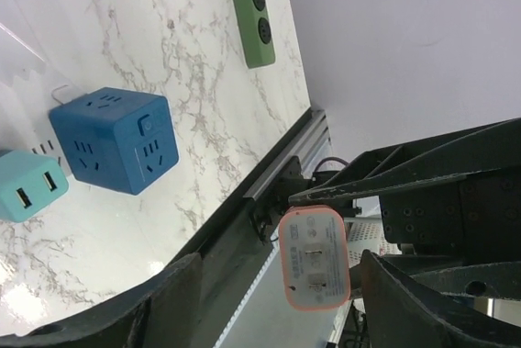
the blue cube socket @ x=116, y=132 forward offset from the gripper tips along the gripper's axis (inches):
4
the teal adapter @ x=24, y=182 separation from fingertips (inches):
6
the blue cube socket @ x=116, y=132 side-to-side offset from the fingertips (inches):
4 left
